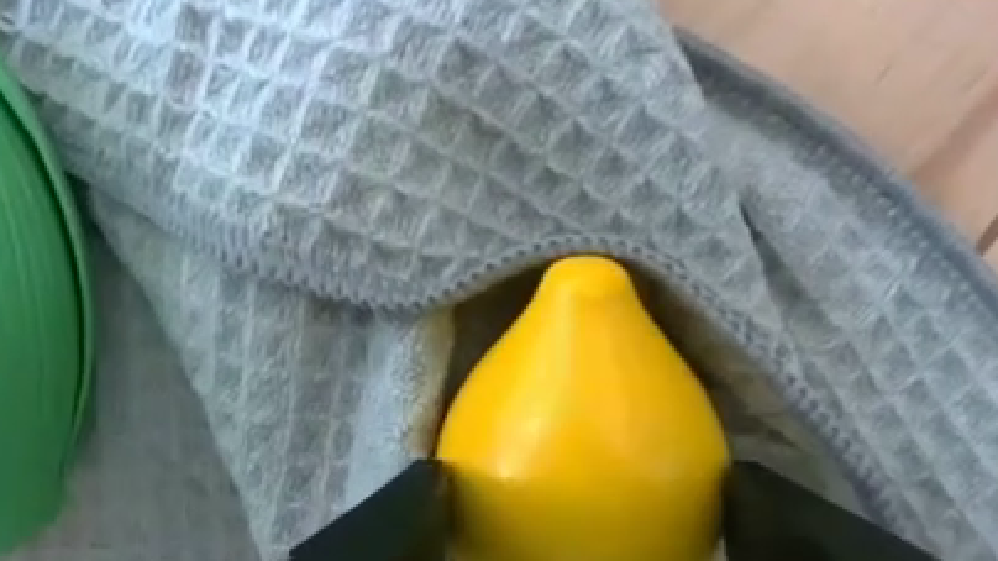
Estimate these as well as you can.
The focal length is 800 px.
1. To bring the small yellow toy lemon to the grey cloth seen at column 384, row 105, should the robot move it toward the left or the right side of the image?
left
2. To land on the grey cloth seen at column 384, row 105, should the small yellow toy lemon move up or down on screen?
up
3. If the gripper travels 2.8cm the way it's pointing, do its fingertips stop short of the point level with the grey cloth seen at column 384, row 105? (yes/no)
No.
